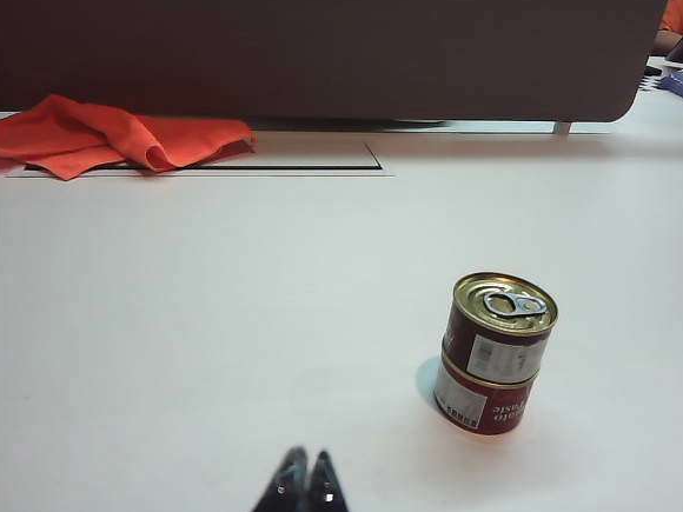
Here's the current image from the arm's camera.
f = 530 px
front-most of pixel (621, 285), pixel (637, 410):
Pixel (637, 410).
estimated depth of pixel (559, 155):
71.7 cm.
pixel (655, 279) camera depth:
45.2 cm.
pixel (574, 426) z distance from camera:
30.5 cm.
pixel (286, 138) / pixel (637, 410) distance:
52.0 cm.
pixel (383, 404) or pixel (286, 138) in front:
Pixel (383, 404).
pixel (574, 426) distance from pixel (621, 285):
18.4 cm.
